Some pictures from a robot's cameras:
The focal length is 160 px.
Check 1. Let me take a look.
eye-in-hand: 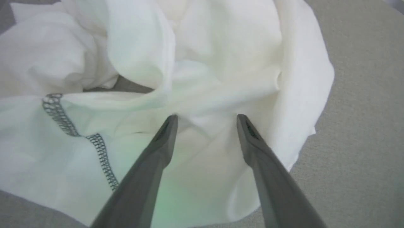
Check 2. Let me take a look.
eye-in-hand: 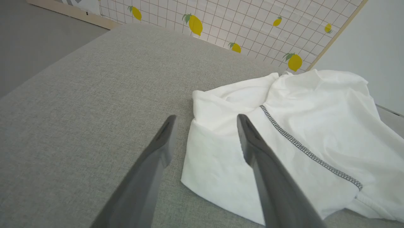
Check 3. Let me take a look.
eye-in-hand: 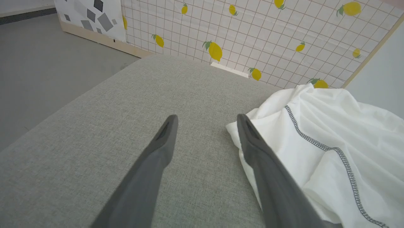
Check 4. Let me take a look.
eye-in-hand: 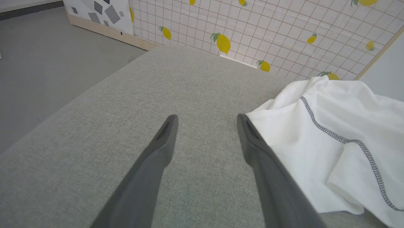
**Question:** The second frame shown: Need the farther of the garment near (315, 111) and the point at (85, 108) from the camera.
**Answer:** the garment near (315, 111)

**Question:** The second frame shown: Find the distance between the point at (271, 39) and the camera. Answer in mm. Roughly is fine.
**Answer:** 803 millimeters

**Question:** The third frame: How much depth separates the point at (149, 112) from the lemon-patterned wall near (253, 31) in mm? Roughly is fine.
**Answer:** 506 millimeters

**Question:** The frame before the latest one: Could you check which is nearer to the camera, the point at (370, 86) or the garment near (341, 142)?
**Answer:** the garment near (341, 142)

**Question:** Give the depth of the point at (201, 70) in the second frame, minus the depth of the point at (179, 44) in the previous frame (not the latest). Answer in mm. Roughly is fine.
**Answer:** -597 millimeters

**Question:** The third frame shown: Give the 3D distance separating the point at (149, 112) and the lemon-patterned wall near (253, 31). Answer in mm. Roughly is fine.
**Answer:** 711 millimeters

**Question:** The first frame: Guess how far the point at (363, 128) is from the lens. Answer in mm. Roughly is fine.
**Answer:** 172 millimeters

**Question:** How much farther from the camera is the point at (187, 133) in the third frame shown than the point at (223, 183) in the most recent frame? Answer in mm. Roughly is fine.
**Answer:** 55 millimeters

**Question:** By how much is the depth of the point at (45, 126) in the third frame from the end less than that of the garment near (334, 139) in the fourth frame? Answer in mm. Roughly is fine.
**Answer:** 64 millimeters

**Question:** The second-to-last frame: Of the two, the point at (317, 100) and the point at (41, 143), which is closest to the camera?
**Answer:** the point at (41, 143)

